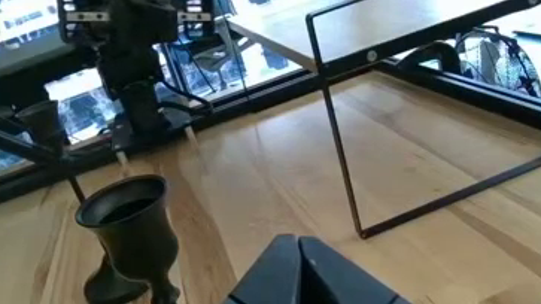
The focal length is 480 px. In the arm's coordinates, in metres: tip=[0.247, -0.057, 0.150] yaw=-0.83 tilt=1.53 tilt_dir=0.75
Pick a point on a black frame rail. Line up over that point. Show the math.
Black frame rail: pixel (336, 70)
Where the gripper would land: below the picture
Gap right in the picture ~ 0.039 m
Gap up in the picture ~ 0.240 m
Picture right, in the arm's axes = (cos(yaw), sin(yaw)) = (cos(-0.83), sin(-0.83)) = (0.675, -0.738)
Picture up, in the arm's axes = (-sin(yaw), cos(yaw)) = (0.738, 0.675)
Move = gap right * picture right + gap up * picture up = 0.039 * (0.675, -0.738) + 0.240 * (0.738, 0.675) = (0.203, 0.133) m
New position = tip + move = (0.247, -0.057) + (0.203, 0.133) = (0.450, 0.076) m
Length of the move = sqrt(0.203**2 + 0.133**2) = 0.243 m
Lined up before the move (within 0.02 m)? 0.243 >= 0.02, so no
